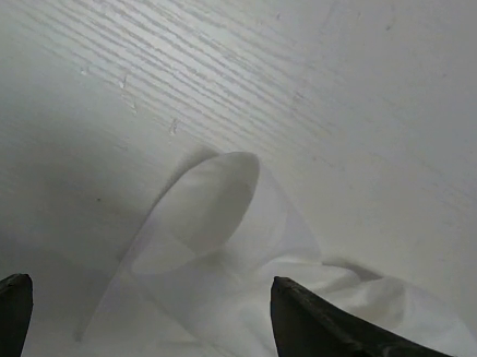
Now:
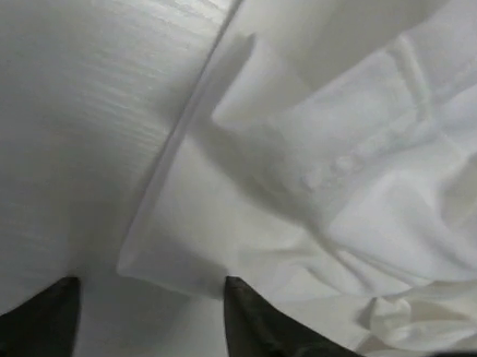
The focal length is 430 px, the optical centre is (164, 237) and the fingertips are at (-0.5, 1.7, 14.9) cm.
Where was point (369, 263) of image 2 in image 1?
out of view
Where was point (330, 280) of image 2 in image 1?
out of view
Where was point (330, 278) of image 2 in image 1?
out of view
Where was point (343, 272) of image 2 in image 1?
out of view
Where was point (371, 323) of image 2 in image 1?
out of view
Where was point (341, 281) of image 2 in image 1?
out of view
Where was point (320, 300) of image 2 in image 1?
out of view
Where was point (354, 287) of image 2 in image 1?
out of view
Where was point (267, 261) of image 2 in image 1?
[175, 349]
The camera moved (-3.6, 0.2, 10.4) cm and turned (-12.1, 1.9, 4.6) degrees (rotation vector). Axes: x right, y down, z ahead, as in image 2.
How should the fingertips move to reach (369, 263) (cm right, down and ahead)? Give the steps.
Same point in image 1: out of view, so can't triangulate
Estimated depth: about 15.1 cm
Right of the camera = (x - centre x) * depth / focal length = (369 - 164) * 15.1 / 430 = 7.2 cm
Down from the camera = (y - centre y) * depth / focal length = (263 - 237) * 15.1 / 430 = 0.9 cm
Offset = (right, down, depth) - fingertips = (7.2, 0.9, 15.1) - (-0.5, 1.7, 14.9) = (7.7, -0.8, 0.2) cm
Between the fingers? no
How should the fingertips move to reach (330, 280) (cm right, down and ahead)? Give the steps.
Same point in image 1: out of view, so can't triangulate
Estimated depth: about 16.3 cm
Right of the camera = (x - centre x) * depth / focal length = (330 - 164) * 16.3 / 430 = 6.3 cm
Down from the camera = (y - centre y) * depth / focal length = (280 - 237) * 16.3 / 430 = 1.6 cm
Offset = (right, down, depth) - fingertips = (6.3, 1.6, 16.3) - (-0.5, 1.7, 14.9) = (6.8, -0.1, 1.4) cm
Between the fingers? no
